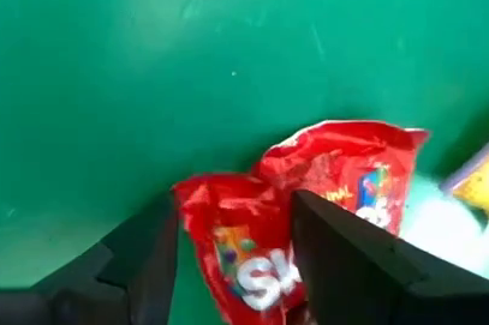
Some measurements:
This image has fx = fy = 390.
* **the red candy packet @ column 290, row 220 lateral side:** right
